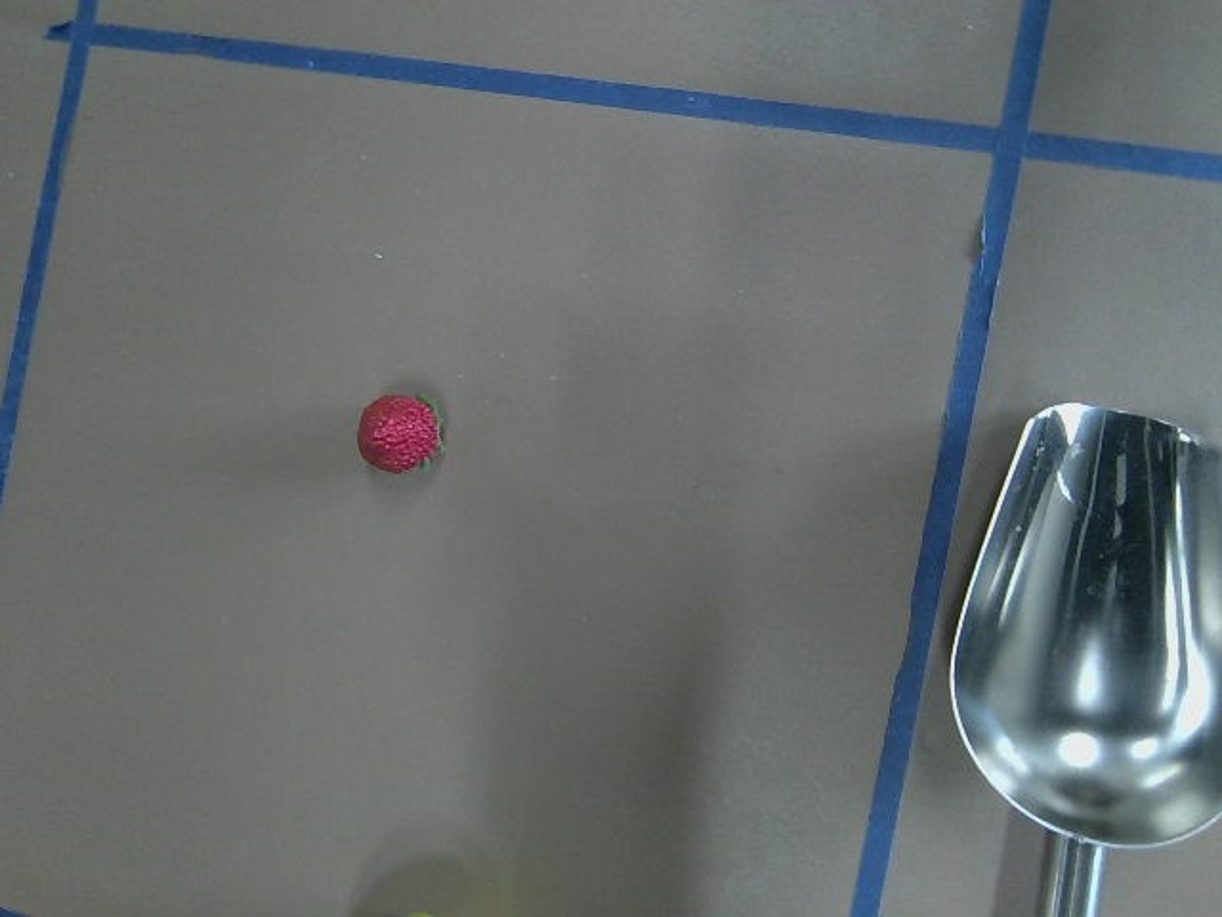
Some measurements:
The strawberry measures 3.2 centimeters across.
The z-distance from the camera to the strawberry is 34.2 centimeters.
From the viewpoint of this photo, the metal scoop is 30.2 centimeters away.
